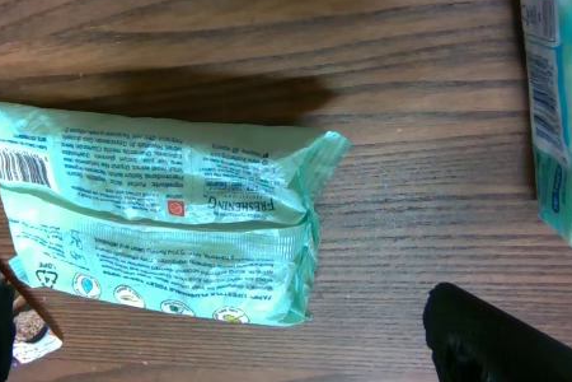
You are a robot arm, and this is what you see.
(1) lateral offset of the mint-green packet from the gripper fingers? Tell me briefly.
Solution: 2.1 cm left to line up with the mint-green packet.
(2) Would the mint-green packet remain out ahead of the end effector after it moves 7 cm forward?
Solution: nope
